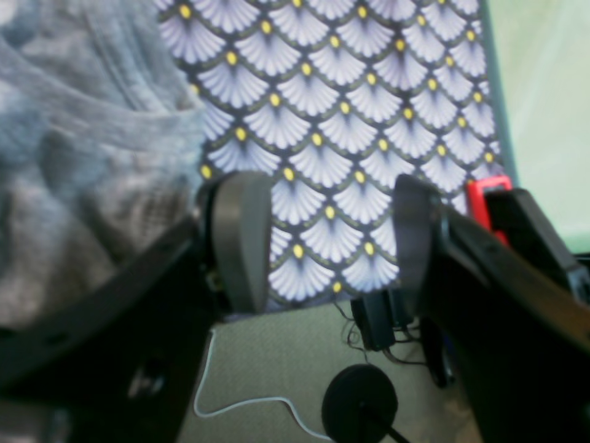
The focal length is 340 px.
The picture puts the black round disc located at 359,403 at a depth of ninety-three centimetres.
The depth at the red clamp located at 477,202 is twenty centimetres.
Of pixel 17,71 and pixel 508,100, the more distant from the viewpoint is pixel 508,100.
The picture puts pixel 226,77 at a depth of seventeen centimetres.
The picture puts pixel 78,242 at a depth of twelve centimetres.
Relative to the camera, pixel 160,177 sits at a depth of thirteen centimetres.
